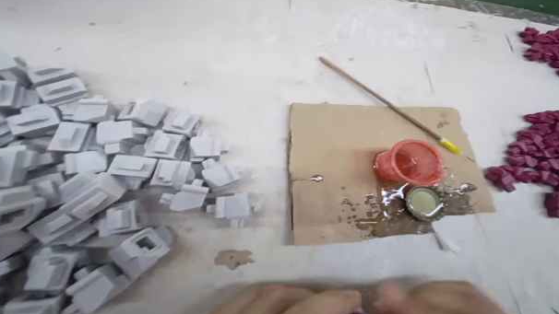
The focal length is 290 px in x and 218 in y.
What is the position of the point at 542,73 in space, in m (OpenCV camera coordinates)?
(0.293, -0.118, 0.270)

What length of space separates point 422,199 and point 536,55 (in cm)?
26.3

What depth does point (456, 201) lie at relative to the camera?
0.21m

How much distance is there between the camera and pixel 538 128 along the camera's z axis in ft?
0.78

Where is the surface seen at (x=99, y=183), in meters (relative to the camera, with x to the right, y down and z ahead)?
(-0.087, 0.015, 0.159)

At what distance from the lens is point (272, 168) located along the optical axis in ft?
0.67

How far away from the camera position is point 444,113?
8.90 inches

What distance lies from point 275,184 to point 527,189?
0.21 m

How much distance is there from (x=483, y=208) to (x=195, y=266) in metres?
0.20

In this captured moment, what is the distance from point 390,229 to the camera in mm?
201

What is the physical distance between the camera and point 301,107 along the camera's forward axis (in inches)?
8.30

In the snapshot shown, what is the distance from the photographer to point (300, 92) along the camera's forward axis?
0.22m

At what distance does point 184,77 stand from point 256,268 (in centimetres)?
16.8

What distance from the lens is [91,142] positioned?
0.18 m

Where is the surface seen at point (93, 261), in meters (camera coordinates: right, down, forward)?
(-0.092, 0.066, 0.177)

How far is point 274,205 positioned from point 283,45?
0.17 m

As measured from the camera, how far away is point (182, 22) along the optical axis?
212 mm
